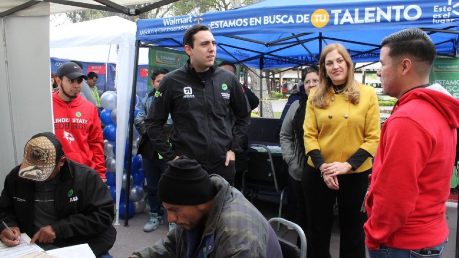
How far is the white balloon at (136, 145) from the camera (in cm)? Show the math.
Edge pixels: (137, 136), (134, 154)
Physical span ≈ 25.4 cm
Apparent span = √((137 − 134)² + (154 − 136)²) = 18 px
Focal length ≈ 350 px
Distance = focal length × physical span ÷ apparent span = 350 × 25.4 ÷ 18 = 493.9 cm
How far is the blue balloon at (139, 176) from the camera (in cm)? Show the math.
Edge pixels: (140, 168), (140, 185)
Physical span ≈ 24.3 cm
Apparent span = 185 − 168 = 17 px
Distance = focal length × physical span ÷ apparent span = 350 × 24.3 ÷ 17 = 500.3 cm
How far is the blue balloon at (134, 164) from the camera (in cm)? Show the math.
Edge pixels: (133, 155), (133, 174)
Physical span ≈ 27.5 cm
Apparent span = 174 − 155 = 19 px
Distance = focal length × physical span ÷ apparent span = 350 × 27.5 ÷ 19 = 506.6 cm
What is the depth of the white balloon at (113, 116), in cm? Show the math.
Edge pixels: (115, 107), (115, 124)
Physical span ≈ 23.7 cm
Apparent span = 124 − 107 = 17 px
Distance = focal length × physical span ÷ apparent span = 350 × 23.7 ÷ 17 = 487.9 cm
